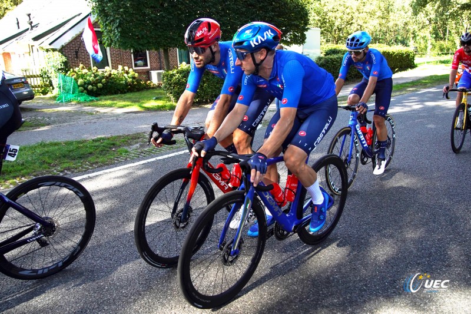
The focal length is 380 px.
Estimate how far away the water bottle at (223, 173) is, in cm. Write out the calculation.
Endpoints: (219, 163), (229, 182)
Actual span ≈ 19.8 cm
Span in pixels = √((229 − 219)² + (182 − 163)²) = 21 px
Distance = focal length × actual span ÷ span in pixels = 380 × 19.8 ÷ 21 = 358.3 cm
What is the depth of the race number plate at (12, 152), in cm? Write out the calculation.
Endpoints: (11, 144), (11, 161)
Actual span ≈ 13.6 cm
Span in pixels = 161 − 144 = 17 px
Distance = focal length × actual span ÷ span in pixels = 380 × 13.6 ÷ 17 = 304.0 cm
